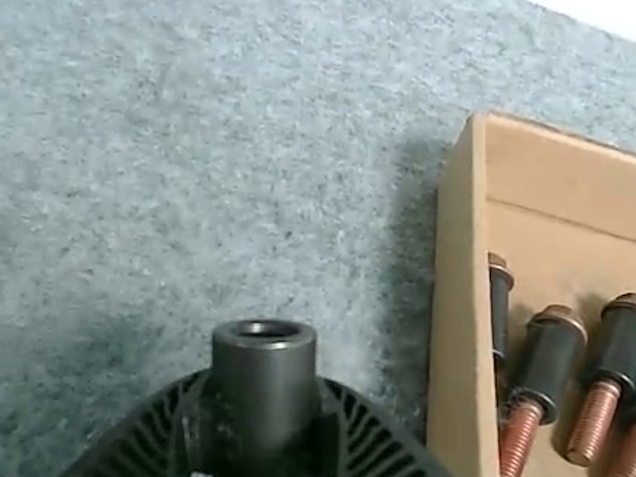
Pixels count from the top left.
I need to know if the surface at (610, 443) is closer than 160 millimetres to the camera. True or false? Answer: False
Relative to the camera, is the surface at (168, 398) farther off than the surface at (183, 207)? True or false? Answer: False
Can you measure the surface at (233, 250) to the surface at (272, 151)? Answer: Around 55 millimetres
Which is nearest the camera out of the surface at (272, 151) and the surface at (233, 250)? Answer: The surface at (233, 250)
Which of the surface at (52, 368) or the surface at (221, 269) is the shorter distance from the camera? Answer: The surface at (52, 368)
